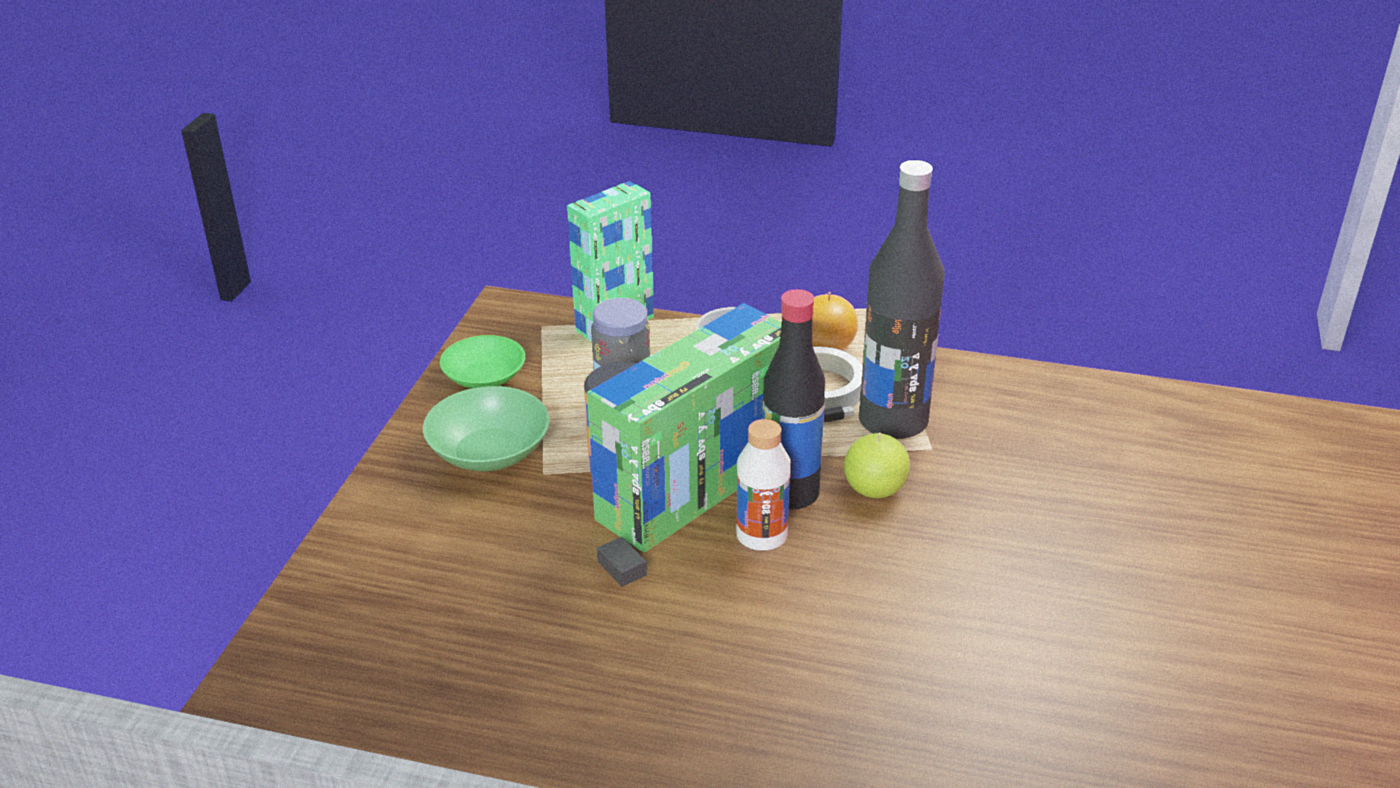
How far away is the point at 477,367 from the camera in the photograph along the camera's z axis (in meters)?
1.67

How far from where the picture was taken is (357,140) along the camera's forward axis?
167.67 inches

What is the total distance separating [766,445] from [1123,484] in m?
0.40

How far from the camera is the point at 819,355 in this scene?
1.65 meters

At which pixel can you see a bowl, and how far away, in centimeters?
[486, 427], 157.3 centimeters

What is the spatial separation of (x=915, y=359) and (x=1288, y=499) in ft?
1.31

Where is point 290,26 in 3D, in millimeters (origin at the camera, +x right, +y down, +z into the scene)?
(-1389, -1247, 4967)

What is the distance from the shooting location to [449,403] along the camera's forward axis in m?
1.56

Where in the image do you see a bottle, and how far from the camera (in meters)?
(797, 397), 1.387 meters

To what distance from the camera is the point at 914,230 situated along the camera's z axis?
1.44m

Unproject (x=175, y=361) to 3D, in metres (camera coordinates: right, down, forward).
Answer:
(-1.197, -0.074, 3.342)

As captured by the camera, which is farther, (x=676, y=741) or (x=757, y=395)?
(x=757, y=395)

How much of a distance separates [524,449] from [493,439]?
0.08 metres

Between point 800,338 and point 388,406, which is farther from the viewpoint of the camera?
point 388,406

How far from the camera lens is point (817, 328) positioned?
165.0 centimetres

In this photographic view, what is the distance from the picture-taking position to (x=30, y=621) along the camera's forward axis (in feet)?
8.75

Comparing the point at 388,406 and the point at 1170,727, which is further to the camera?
the point at 388,406

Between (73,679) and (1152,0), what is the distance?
4.16 m

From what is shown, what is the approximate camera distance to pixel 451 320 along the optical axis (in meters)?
3.48
